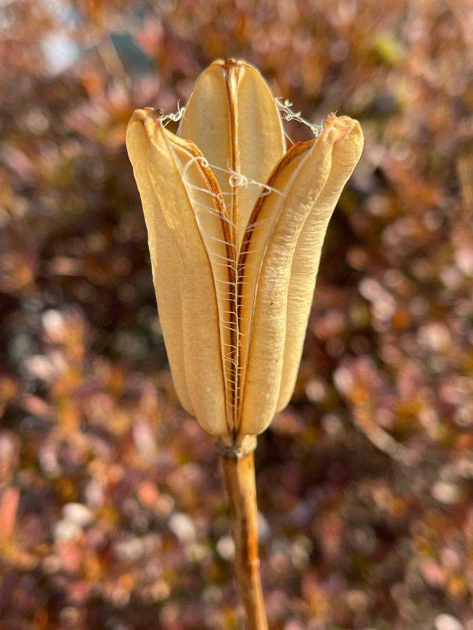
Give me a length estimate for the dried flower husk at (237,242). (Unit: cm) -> 5.1 cm
